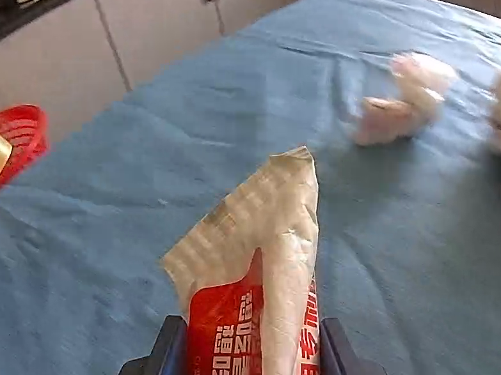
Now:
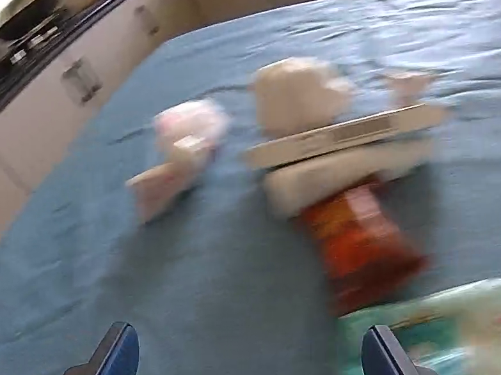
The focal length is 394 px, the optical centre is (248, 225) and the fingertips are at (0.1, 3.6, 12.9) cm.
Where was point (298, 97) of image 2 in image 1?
out of view
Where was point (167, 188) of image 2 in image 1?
[394, 124]
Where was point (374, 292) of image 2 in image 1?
out of view
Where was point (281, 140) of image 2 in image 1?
out of view
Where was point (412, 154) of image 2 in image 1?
out of view
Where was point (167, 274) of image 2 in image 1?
[383, 205]
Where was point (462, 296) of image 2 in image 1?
out of view
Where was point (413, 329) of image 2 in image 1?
out of view
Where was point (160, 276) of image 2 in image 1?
[375, 205]
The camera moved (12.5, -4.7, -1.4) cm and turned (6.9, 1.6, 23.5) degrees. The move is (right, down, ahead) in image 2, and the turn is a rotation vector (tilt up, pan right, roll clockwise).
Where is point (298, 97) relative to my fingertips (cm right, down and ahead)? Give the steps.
In image 1: out of view, so can't triangulate
Depth by eye ≈ 25.4 cm
Right of the camera ≈ 3.3 cm
Down from the camera ≈ -8.6 cm
From the fingertips = (right, down, depth) − fingertips = (3.3, -8.6, 25.4) − (0.1, 3.6, 12.9) = (3.2, -12.2, 12.5) cm
Is that point where the fingertips would close? no
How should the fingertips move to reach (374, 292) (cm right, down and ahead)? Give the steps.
In image 1: out of view, so can't triangulate
Depth by eye ≈ 16.8 cm
Right of the camera ≈ 5.6 cm
Down from the camera ≈ 3.0 cm
From the fingertips = (right, down, depth) − fingertips = (5.6, 3.0, 16.8) − (0.1, 3.6, 12.9) = (5.5, -0.6, 3.9) cm
Is that point where the fingertips would close? no
